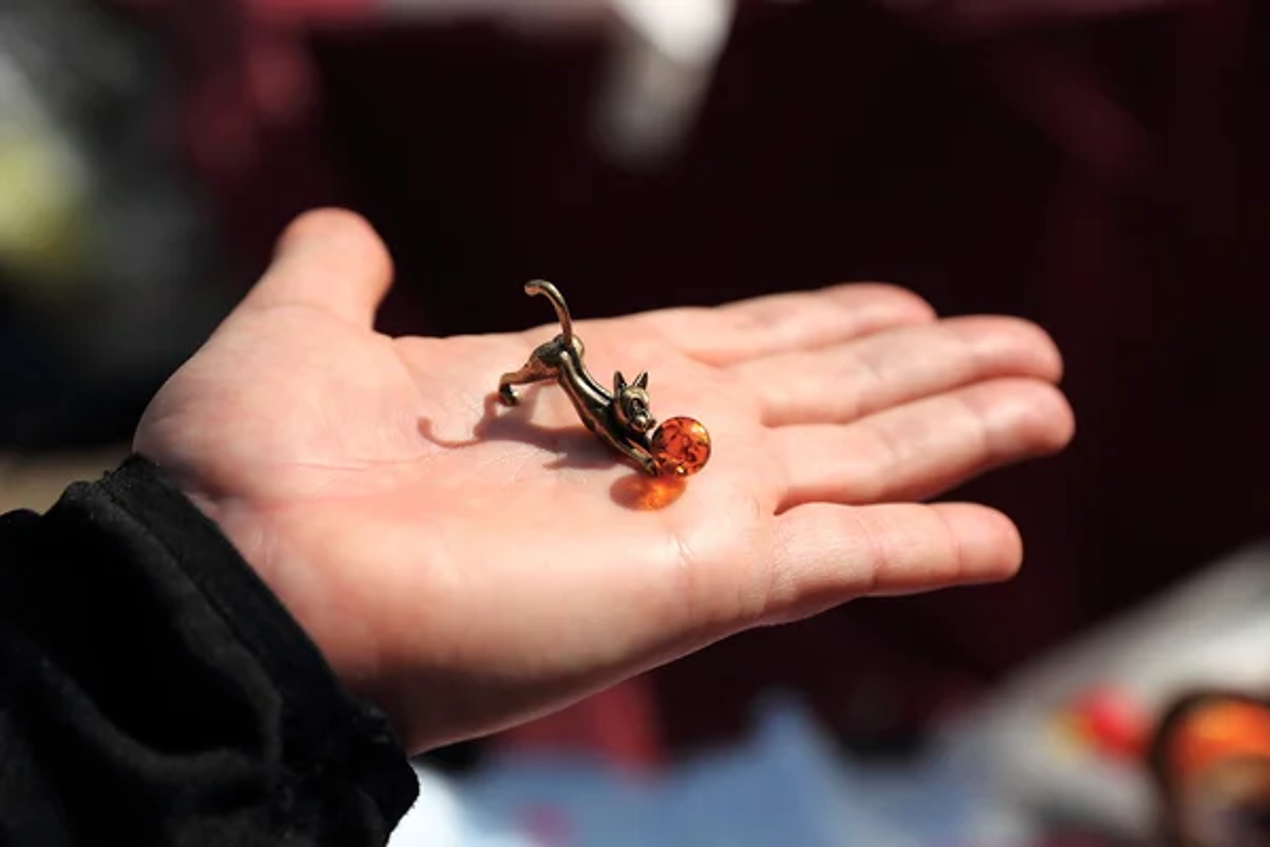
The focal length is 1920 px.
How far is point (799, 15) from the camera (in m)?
0.459
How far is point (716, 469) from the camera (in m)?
0.308
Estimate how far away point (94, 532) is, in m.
0.273
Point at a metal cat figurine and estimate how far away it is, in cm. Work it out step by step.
Pixel: (587, 392)
Edges: (525, 284), (657, 473)
Size in pixels = sqrt((657 - 525)^2 + (473 - 284)^2) = 231 px
Real size ≈ 3.7 cm
Distance from the camera = focal length * real size / size in pixels = 1920 * 3.7 / 231 = 30.8 cm
